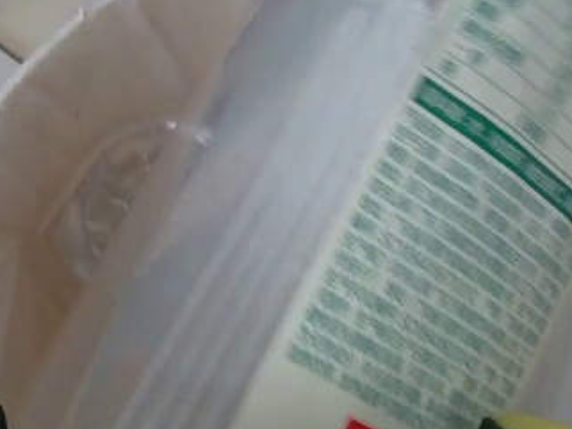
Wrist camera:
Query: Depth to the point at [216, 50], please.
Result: 17.4 cm
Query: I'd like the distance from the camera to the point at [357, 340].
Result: 9.9 cm
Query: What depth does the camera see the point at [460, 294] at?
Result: 10.3 cm
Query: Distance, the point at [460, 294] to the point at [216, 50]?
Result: 9.8 cm
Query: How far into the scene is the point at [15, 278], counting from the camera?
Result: 14.4 cm
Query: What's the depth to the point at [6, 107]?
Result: 13.5 cm
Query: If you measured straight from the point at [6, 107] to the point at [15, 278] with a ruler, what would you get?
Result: 3.6 cm
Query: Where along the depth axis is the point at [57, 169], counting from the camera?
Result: 14.9 cm
